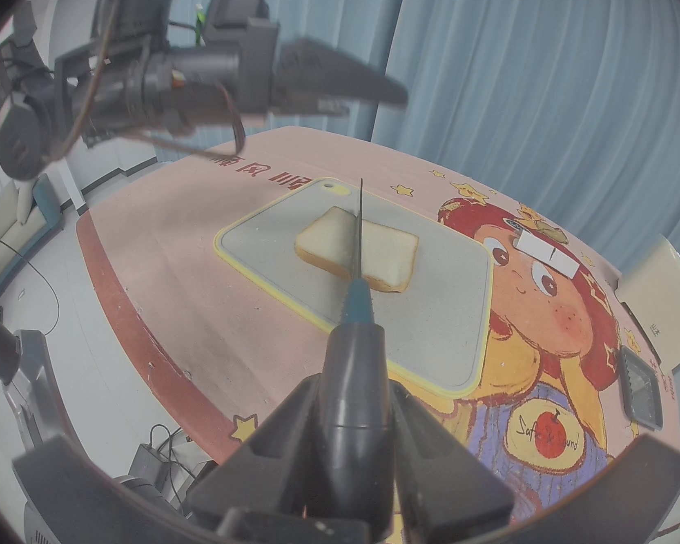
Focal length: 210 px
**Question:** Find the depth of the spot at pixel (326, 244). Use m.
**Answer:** It's about 0.186 m away.

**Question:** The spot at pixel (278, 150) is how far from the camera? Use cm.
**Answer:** 38.6 cm or so.

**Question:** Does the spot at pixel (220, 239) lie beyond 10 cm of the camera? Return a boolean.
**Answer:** true

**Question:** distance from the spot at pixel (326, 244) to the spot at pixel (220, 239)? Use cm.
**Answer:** Roughly 10.7 cm.

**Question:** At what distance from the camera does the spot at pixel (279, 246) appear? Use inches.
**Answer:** It's about 7.6 in away.

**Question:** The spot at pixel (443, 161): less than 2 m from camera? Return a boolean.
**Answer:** true

